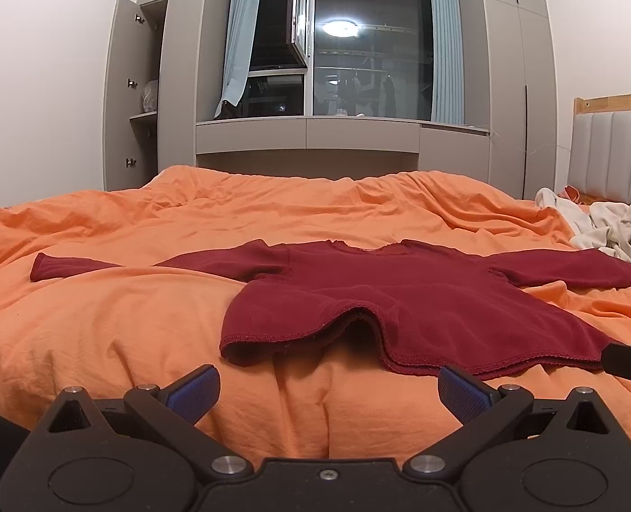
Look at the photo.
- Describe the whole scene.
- A dark red long-sleeved top is spread out on a bed with rumpled orange bedding, and the black jaws of a gripper are at the bottom of the view. Behind the bed are pale cabinets and a window with light blue curtains. Some whitish fabric is bunched up at the right, near a padded headboard.
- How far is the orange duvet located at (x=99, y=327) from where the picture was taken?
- 21.2 cm
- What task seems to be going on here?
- The gripper seems to be about to handle or fold a garment laid out on a bed.
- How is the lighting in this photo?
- The room is lit by indoor light, with a bright lamp reflected in the dark window.
